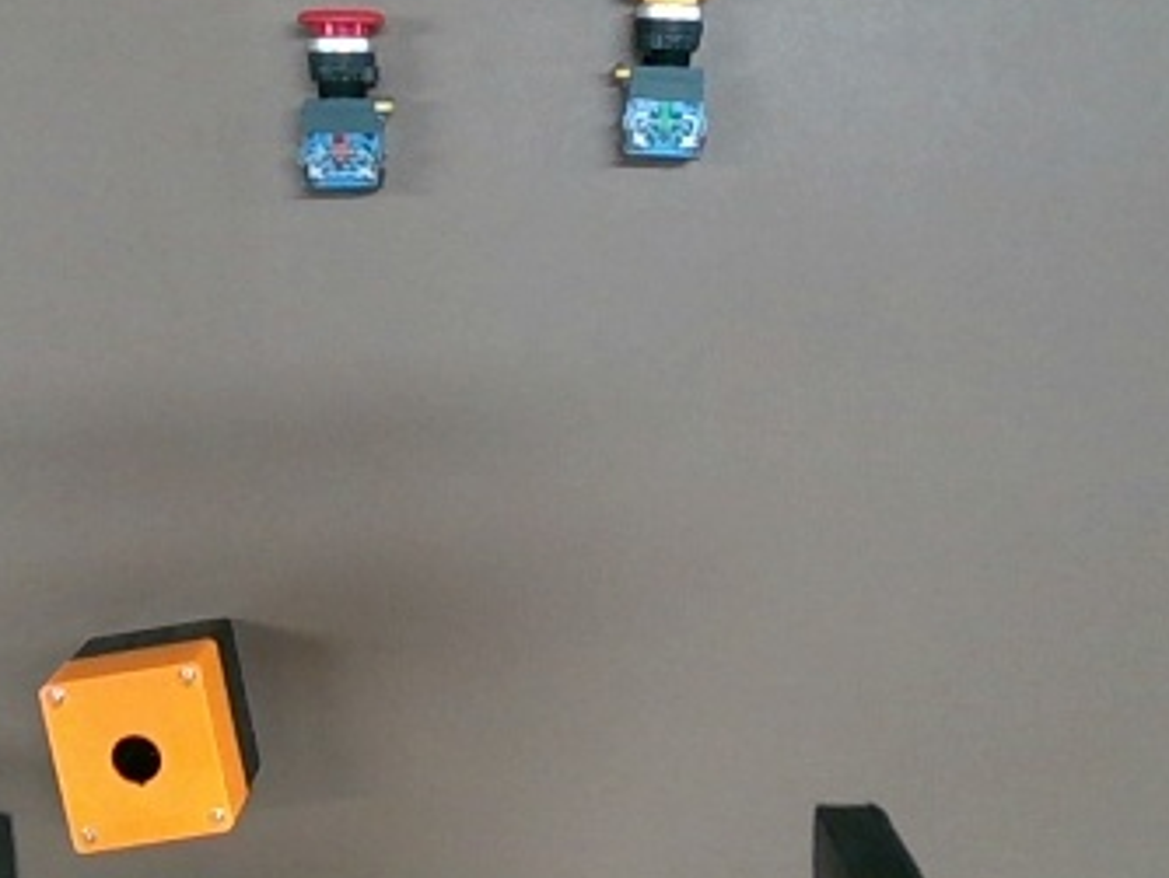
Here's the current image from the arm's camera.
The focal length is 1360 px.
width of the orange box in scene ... 0.086 metres.
